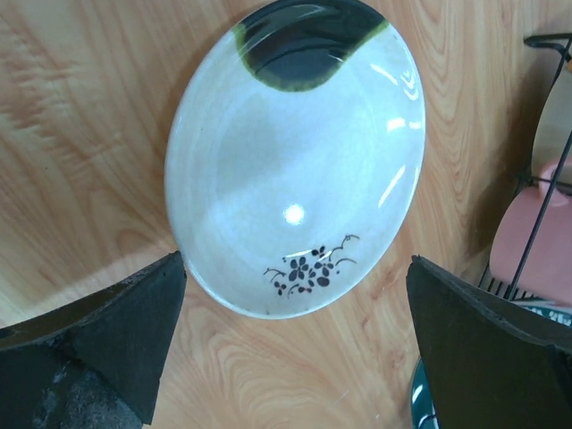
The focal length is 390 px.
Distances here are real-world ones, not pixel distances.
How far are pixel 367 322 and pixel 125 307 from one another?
0.691 feet

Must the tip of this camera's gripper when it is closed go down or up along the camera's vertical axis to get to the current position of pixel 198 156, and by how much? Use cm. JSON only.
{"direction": "up", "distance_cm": 4.2}

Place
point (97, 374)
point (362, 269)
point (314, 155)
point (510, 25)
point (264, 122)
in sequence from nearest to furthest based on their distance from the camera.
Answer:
point (97, 374)
point (264, 122)
point (314, 155)
point (362, 269)
point (510, 25)

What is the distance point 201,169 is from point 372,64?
3.95 inches

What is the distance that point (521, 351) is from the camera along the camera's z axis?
0.239ft

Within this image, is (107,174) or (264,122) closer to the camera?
(107,174)

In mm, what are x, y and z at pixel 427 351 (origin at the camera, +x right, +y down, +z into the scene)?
(46, 45, 124)

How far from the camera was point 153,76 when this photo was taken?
0.144 metres

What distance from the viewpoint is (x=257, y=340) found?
0.711 ft

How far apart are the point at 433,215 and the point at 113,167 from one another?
0.224m

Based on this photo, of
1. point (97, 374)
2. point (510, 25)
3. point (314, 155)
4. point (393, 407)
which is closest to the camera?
point (97, 374)

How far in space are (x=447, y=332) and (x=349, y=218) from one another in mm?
119

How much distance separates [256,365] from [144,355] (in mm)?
123

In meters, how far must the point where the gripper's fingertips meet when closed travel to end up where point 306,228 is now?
0.059

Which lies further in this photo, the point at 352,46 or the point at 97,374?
the point at 352,46

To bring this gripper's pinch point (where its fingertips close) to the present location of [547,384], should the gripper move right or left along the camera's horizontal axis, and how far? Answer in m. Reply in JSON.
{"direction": "right", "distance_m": 0.042}

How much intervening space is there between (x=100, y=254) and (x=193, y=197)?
0.042 meters

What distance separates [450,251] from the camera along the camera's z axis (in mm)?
316

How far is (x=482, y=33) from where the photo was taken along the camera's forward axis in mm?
253

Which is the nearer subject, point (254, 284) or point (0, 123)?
point (0, 123)

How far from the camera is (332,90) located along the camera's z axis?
189 millimetres

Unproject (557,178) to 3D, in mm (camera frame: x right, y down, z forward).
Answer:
(184, -25, 254)

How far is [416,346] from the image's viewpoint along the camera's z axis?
13.08 inches

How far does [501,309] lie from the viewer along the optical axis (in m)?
0.092

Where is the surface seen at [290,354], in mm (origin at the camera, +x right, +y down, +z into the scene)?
(3, 86, 236)

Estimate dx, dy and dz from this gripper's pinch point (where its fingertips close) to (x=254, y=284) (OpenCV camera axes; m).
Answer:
(-0.019, 0.015, 0.040)

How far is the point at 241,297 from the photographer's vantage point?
7.06 inches
